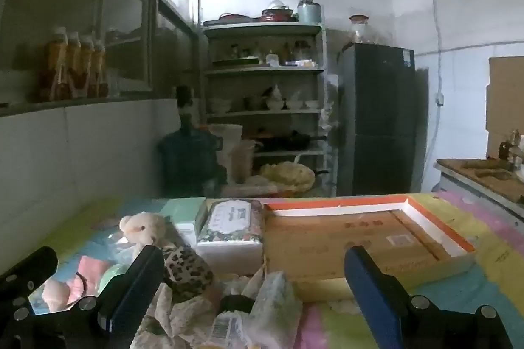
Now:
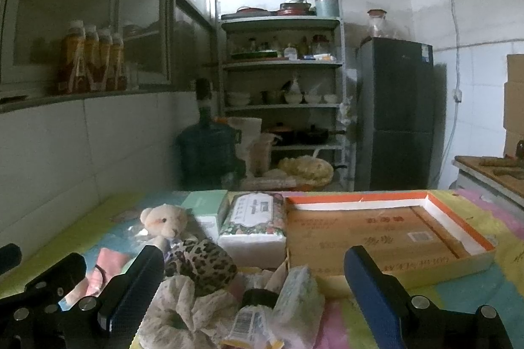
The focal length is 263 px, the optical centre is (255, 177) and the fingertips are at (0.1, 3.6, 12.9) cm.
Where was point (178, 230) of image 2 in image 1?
[156, 237]
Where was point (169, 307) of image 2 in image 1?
[148, 314]
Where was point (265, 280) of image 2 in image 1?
[242, 286]
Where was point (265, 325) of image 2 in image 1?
[242, 330]
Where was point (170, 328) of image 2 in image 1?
[149, 335]
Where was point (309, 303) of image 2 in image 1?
[286, 308]
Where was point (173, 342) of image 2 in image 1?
[153, 347]
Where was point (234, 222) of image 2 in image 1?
[211, 229]
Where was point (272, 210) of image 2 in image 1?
[249, 217]
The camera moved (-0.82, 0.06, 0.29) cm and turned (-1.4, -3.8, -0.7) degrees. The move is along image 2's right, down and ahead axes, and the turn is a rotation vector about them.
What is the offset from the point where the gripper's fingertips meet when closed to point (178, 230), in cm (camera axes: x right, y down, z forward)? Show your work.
In image 1: (156, 237)
Lens distortion: small
Without the rotation = (156, 237) rotated by (1.4, 3.8, 0.7) degrees = (175, 228)
Disparity in x = 175 − 178 = -3 px, too small to triangulate
Depth ≈ 30.7 cm
Right of the camera ≈ -9.4 cm
Down from the camera ≈ 6.5 cm
Offset = (right, down, depth) − fingertips = (-9.4, 6.5, 30.7) − (0.1, 3.6, 12.9) = (-9.5, 2.9, 17.8) cm
Is that point where the fingertips would close? no
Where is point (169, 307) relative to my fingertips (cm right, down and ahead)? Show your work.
In image 1: (148, 314)
Lens distortion: too large to triangulate
Depth ≈ 21.8 cm
Right of the camera ≈ -8.2 cm
Down from the camera ≈ 12.4 cm
Offset = (right, down, depth) − fingertips = (-8.2, 12.4, 21.8) − (0.1, 3.6, 12.9) = (-8.3, 8.8, 8.9) cm
Is that point where the fingertips would close? no
